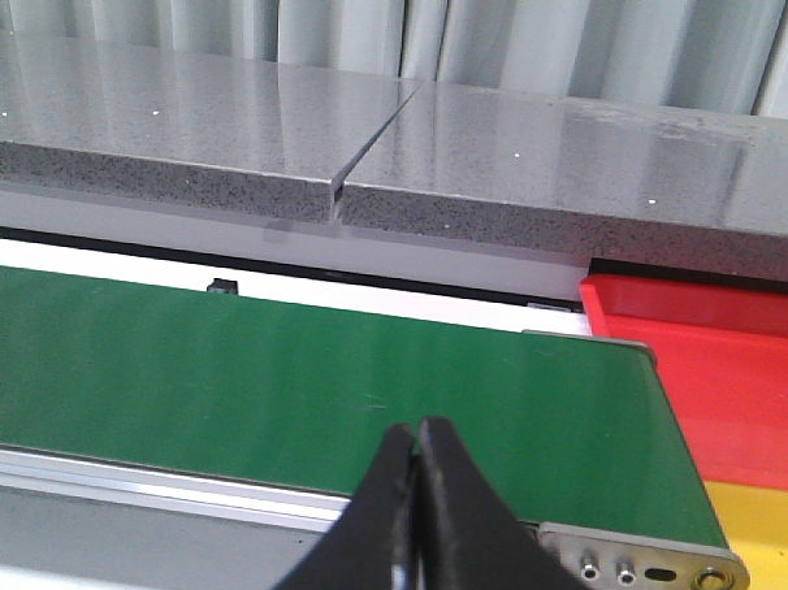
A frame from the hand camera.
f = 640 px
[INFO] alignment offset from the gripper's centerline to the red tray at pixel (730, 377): right by 0.236 m, then down by 0.158 m
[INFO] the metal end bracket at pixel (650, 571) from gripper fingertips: 0.176 m
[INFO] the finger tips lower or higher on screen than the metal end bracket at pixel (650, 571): higher
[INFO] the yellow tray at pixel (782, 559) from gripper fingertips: 0.304 m
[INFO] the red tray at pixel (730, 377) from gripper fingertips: 0.443 m
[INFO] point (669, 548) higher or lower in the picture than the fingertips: lower
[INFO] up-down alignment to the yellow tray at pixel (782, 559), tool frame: down by 0.172 m
